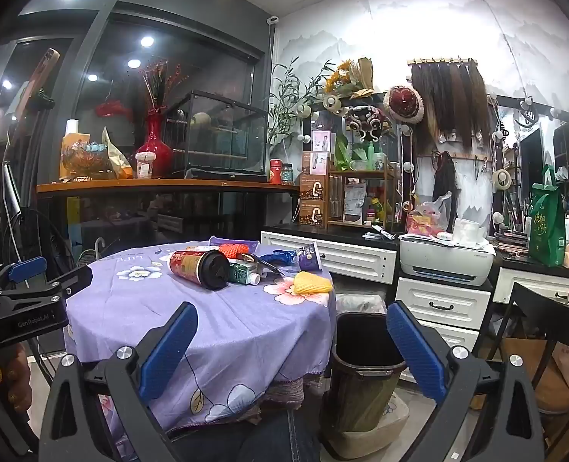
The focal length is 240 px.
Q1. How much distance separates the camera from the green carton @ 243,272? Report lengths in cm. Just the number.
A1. 52.9

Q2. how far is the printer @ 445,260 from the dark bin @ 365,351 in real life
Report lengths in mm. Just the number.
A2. 457

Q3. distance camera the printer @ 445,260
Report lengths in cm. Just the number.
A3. 73.8

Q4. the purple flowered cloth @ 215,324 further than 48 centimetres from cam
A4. no

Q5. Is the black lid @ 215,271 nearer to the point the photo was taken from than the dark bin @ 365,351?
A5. yes

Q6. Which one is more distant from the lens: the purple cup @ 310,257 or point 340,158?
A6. point 340,158

